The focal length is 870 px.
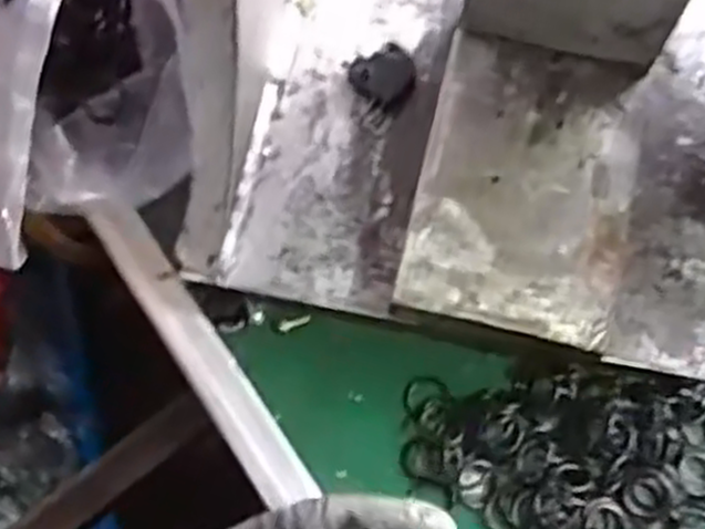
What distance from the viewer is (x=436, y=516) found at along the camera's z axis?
25.5 centimetres

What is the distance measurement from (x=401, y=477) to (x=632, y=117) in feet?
0.563

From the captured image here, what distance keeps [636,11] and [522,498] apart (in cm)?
18.8

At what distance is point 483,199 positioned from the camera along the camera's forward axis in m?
0.337

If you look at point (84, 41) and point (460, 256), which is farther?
point (84, 41)

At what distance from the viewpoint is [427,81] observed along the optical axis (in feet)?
1.229

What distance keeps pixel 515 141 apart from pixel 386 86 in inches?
2.39

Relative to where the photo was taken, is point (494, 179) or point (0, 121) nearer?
point (0, 121)

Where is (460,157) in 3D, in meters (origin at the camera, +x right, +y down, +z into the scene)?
(0.043, -0.042, 0.343)

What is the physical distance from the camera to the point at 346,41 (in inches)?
15.06

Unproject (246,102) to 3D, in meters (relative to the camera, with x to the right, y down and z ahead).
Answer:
(-0.041, -0.063, 0.336)

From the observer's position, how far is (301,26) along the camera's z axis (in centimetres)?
38.3

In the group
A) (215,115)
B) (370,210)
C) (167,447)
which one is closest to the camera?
(215,115)

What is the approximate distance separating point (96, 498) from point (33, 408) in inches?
10.78

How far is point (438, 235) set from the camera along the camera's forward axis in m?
0.334

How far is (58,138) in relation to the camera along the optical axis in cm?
34.2

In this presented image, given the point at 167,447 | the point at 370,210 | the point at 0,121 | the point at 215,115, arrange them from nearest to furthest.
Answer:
the point at 0,121 < the point at 215,115 < the point at 370,210 < the point at 167,447

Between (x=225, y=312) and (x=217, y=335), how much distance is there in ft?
0.038

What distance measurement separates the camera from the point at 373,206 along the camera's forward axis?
35.9 centimetres

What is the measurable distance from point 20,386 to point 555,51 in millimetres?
603

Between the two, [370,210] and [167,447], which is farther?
[167,447]

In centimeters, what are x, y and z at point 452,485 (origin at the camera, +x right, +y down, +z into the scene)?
(3.8, 8.4, 33.1)

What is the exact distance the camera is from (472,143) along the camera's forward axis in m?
0.346
